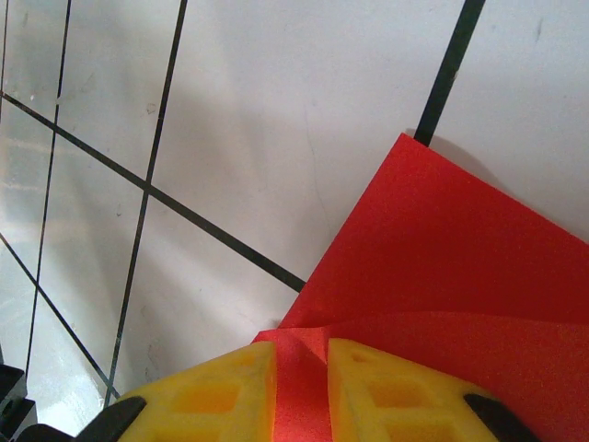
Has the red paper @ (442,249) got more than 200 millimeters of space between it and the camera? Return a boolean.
false
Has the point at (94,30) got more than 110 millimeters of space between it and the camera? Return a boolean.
true
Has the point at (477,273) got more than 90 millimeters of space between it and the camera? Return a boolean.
false
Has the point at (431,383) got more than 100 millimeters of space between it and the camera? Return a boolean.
false
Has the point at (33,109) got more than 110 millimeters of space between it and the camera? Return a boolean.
true
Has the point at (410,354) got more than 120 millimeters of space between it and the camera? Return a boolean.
false
